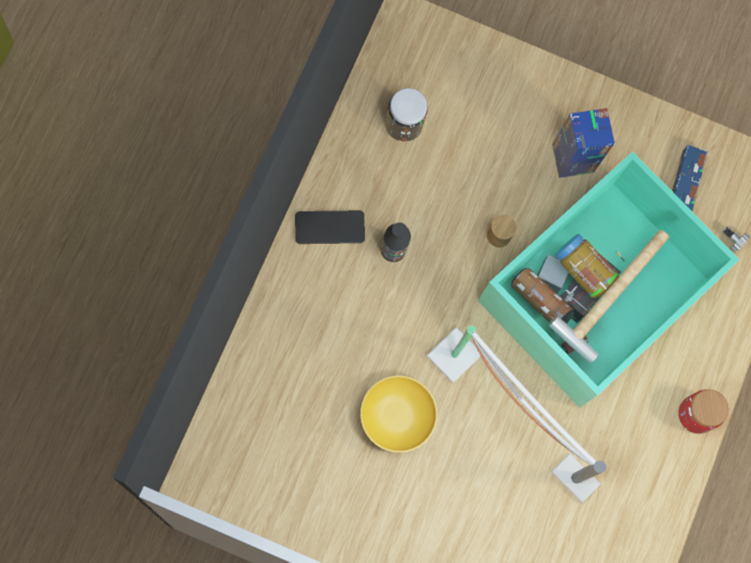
1. I want to know how far the hammer at pixel x=605, y=301 is from the camera. Report lengths in feet. Tell me briefly.
9.3 feet, roughly.
2. How far off is the spot at x=443, y=47 from whoever took this picture in feet? Tell me briefly.
About 10.1 feet from the camera.
3. How far would I have to move to get from the jar at pixel x=406, y=114 to the spot at x=73, y=11 in a straight line in feet? Tell me briefly.
Straight line: 4.1 feet.
4. how far is it the hammer at pixel x=605, y=301 to the cylinder at pixel x=501, y=231
Report lengths in feet. Tell me briefly.
Close to 0.9 feet.
5. camera to the bolt at pixel x=735, y=239 distance pls
Report lengths in feet. Tell me briefly.
9.8 feet or so.
6. Can you tell me whether the spot at x=611, y=64 or the cylinder at pixel x=501, y=231 is closer to the camera? Tell me briefly.
The cylinder at pixel x=501, y=231 is nearer the lens.
